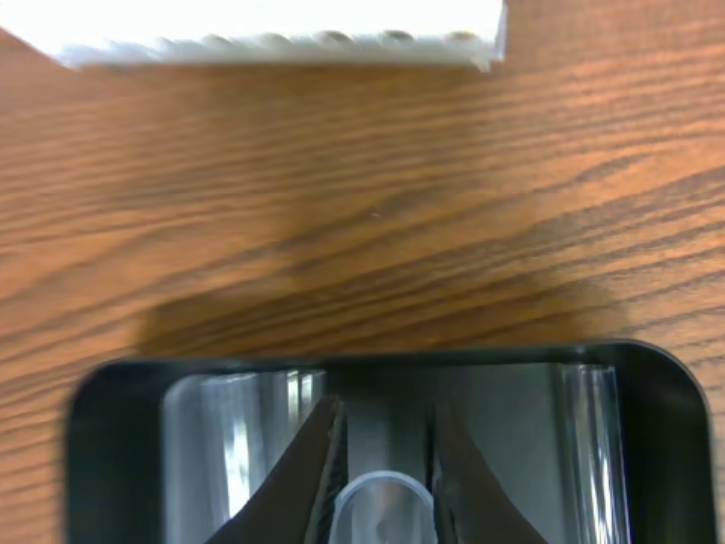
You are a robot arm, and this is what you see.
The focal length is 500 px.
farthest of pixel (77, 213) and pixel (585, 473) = pixel (77, 213)
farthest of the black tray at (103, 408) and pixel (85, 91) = pixel (85, 91)
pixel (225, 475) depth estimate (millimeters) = 183
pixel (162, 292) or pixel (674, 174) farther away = pixel (162, 292)
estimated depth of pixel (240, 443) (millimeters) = 184
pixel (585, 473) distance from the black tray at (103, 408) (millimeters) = 161
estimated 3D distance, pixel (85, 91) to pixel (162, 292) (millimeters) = 95
